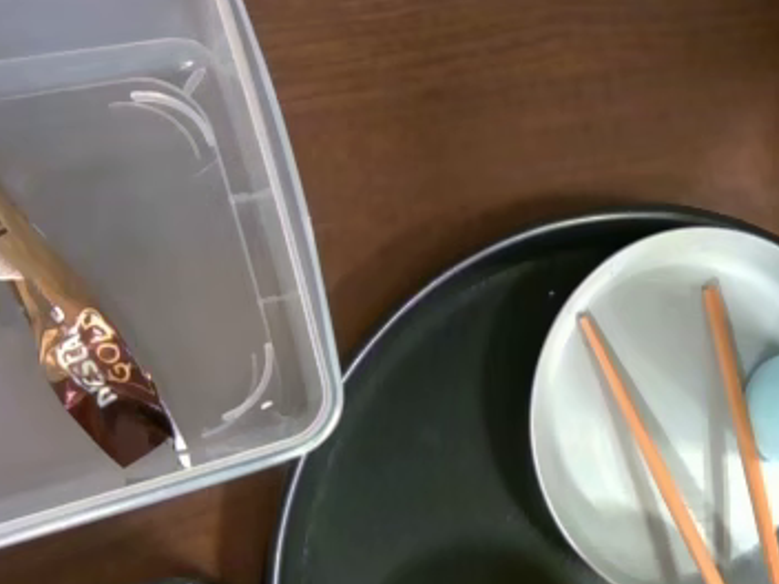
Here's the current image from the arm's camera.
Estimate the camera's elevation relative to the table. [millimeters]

338 mm

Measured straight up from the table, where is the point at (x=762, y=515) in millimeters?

16 mm

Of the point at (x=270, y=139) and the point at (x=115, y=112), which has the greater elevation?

the point at (x=270, y=139)

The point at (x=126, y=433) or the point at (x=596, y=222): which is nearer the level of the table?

the point at (x=596, y=222)

